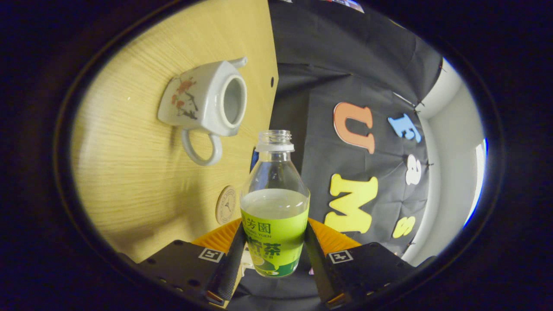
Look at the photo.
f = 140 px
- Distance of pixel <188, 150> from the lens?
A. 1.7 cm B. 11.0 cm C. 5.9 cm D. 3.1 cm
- B. 11.0 cm
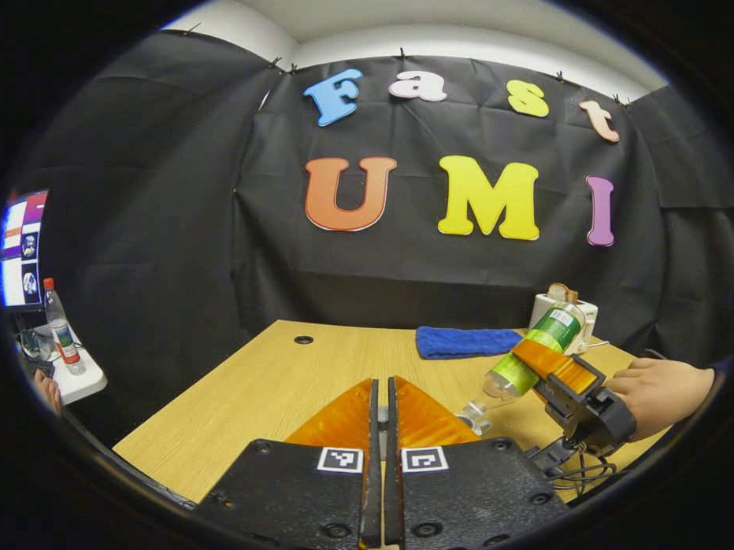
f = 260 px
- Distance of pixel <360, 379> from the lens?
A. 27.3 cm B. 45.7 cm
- B. 45.7 cm
